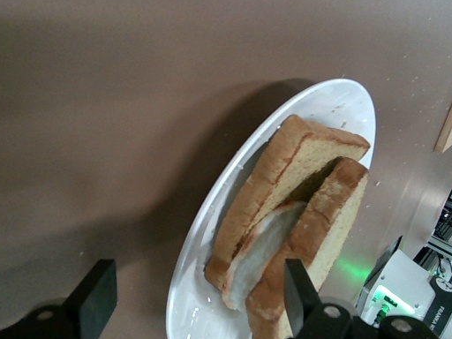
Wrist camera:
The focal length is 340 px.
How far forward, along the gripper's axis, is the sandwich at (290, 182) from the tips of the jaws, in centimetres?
4.9
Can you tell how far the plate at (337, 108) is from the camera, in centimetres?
23.4
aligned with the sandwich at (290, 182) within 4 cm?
No
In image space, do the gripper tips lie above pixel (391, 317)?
Yes
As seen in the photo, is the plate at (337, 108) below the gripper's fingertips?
No
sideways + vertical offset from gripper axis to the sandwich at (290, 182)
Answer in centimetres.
right 5.2 / up 3.3
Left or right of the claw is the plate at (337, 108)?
right
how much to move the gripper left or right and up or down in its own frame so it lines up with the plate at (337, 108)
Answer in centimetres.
right 9.0 / up 7.9
